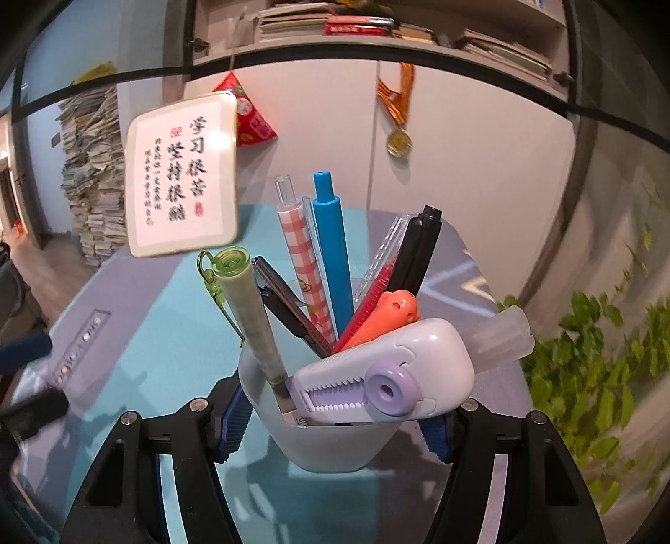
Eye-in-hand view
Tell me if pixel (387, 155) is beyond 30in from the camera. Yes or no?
No.
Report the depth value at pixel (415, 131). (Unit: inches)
About 19.1in.
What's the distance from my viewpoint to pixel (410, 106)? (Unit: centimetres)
About 44.9cm.
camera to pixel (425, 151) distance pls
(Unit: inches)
About 20.0in.
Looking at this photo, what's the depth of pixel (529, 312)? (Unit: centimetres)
About 72.5cm.
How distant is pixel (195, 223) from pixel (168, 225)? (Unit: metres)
About 0.045m.
